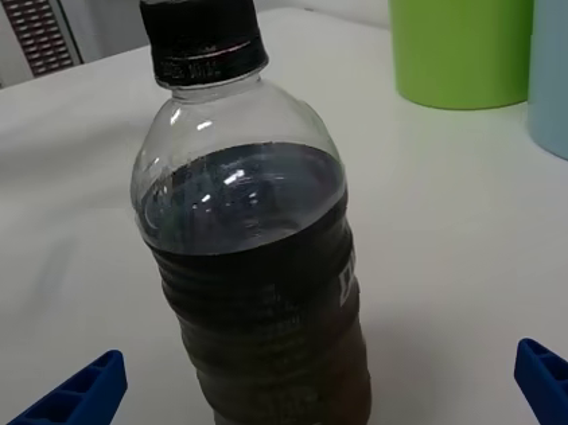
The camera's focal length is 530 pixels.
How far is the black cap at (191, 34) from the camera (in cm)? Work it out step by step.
True size ≈ 2.8 cm
Edges: (151, 44), (256, 20)
Size in pixels = √((256 - 151)² + (44 - 20)²) = 108 px
Distance = focal length × true size / size in pixels = 530 × 2.8 / 108 = 13.7 cm
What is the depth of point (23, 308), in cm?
33.1
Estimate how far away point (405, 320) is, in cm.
27.9
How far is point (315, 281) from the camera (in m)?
0.16
